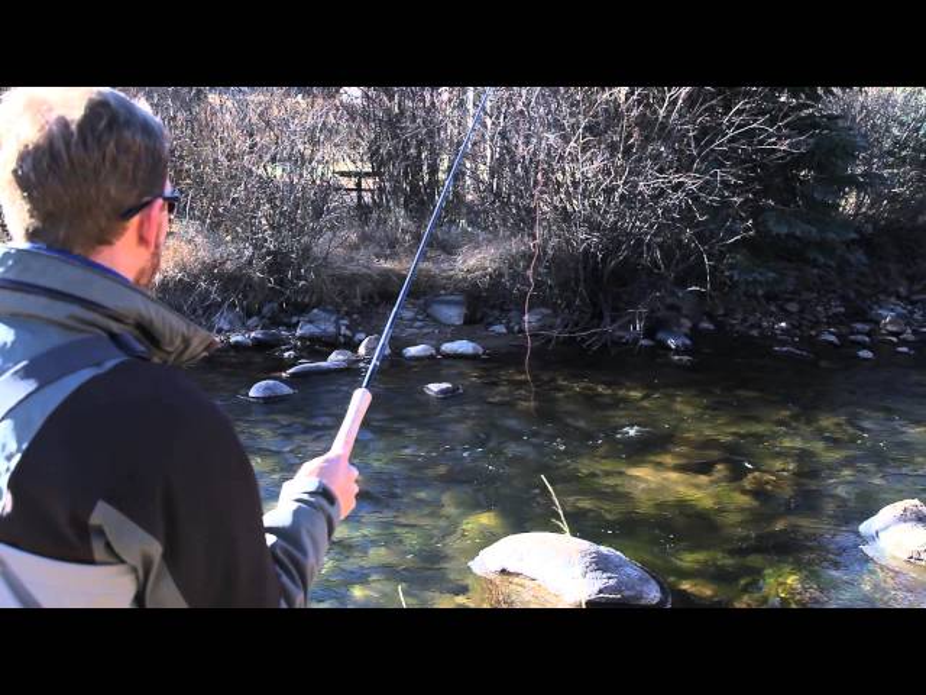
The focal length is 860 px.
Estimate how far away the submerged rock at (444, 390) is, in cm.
859.4
